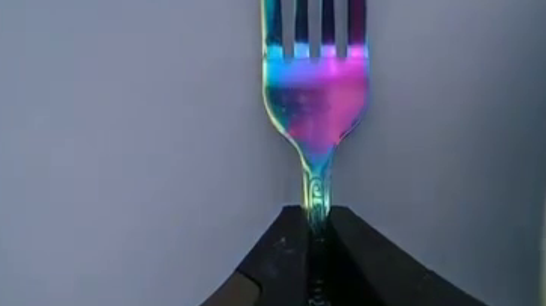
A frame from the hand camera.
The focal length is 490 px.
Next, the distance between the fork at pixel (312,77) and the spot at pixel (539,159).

5.9 cm.

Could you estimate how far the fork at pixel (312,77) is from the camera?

11.1 cm.

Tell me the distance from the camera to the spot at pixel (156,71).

12.5 cm.

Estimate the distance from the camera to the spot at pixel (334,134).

11.0 cm.

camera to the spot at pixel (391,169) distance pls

12.2 cm.

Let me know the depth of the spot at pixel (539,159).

11.8 cm.

